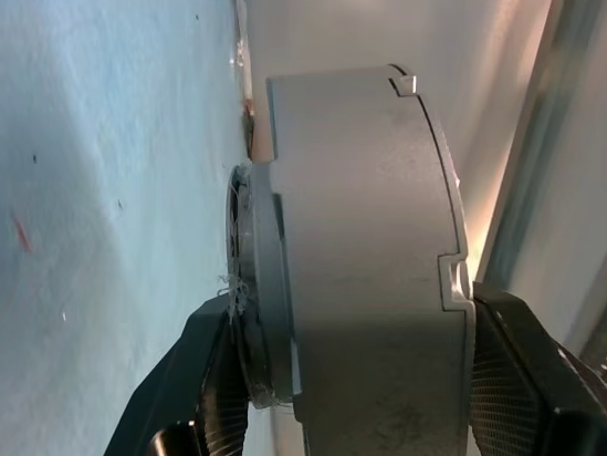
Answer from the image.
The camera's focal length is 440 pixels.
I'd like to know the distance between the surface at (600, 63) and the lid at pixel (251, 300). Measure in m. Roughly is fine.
0.91 meters.
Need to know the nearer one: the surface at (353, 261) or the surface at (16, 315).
The surface at (353, 261).
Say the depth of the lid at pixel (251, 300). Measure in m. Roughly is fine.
0.08 meters.
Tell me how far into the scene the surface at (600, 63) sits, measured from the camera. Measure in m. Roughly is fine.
0.75 meters.
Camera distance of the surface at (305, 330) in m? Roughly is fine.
0.07 meters.
